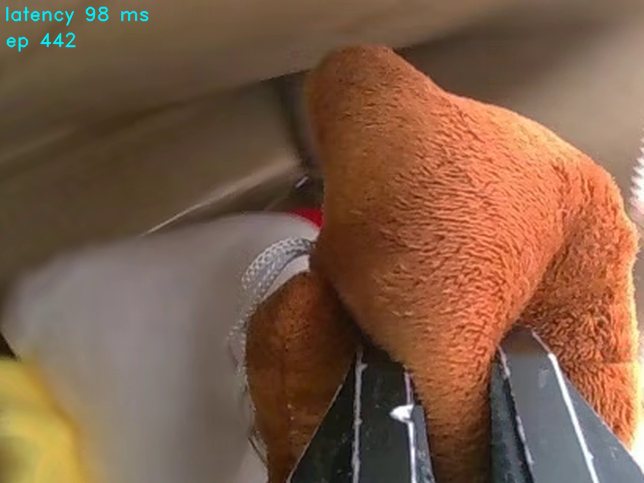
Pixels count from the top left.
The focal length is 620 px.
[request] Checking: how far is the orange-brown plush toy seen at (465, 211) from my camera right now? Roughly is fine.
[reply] around 8 centimetres
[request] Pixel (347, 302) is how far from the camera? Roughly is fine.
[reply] around 9 centimetres
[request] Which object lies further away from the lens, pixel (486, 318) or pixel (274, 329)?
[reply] pixel (274, 329)
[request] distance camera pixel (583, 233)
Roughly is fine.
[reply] around 9 centimetres
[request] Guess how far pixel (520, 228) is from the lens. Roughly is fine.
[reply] around 8 centimetres
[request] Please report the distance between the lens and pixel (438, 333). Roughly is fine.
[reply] around 7 centimetres
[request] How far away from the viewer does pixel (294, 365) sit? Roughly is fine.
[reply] around 9 centimetres
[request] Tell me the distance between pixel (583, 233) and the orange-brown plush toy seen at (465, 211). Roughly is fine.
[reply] around 3 centimetres
